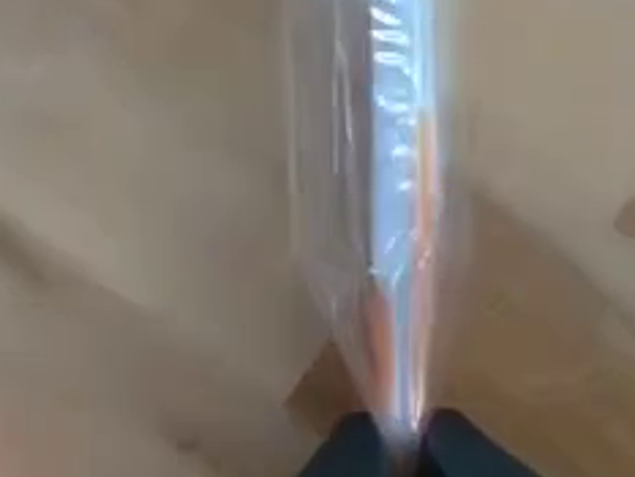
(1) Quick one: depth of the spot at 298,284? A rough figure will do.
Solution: 11cm
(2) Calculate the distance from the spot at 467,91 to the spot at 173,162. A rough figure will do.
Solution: 4cm
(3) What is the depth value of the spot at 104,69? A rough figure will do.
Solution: 11cm
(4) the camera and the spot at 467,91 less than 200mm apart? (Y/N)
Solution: Y
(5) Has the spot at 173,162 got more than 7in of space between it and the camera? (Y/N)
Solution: N
